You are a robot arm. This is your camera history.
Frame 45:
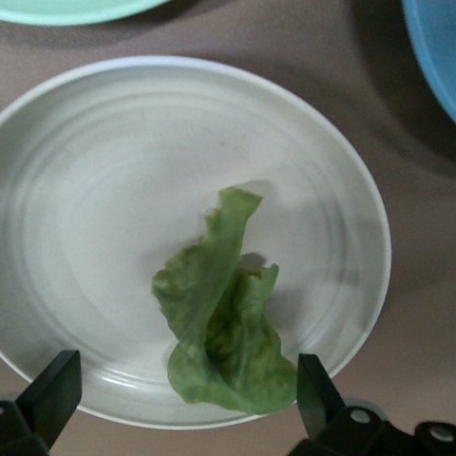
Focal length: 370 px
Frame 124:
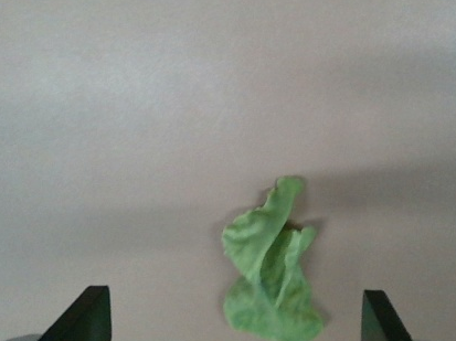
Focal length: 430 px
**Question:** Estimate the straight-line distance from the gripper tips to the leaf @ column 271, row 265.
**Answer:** around 13.5 cm

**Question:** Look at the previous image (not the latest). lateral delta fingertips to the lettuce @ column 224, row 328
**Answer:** right by 1.6 cm

